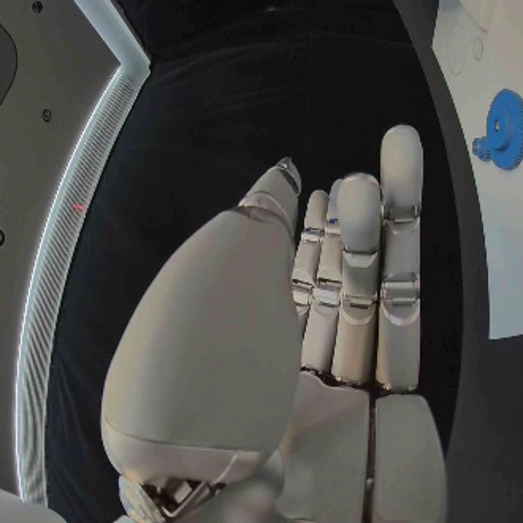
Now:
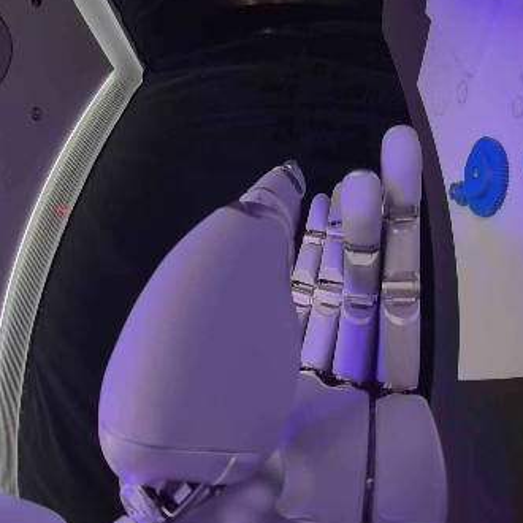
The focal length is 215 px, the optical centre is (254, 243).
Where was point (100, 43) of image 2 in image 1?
[104, 40]
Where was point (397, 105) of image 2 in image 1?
[412, 72]
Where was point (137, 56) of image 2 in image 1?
[142, 48]
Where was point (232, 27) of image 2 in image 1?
[236, 9]
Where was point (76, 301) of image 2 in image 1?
[98, 294]
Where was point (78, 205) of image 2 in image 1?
[94, 200]
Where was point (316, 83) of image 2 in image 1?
[326, 56]
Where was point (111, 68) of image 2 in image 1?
[118, 63]
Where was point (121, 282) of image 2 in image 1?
[142, 271]
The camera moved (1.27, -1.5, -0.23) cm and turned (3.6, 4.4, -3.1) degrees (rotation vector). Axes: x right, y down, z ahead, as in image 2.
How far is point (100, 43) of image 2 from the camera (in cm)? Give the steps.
In image 1: (104, 40)
Lens distortion: too large to triangulate
Depth by eye ≈ 118.8 cm
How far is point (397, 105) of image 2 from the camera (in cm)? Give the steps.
In image 1: (412, 72)
Lens distortion: too large to triangulate
Depth by eye ≈ 77.1 cm
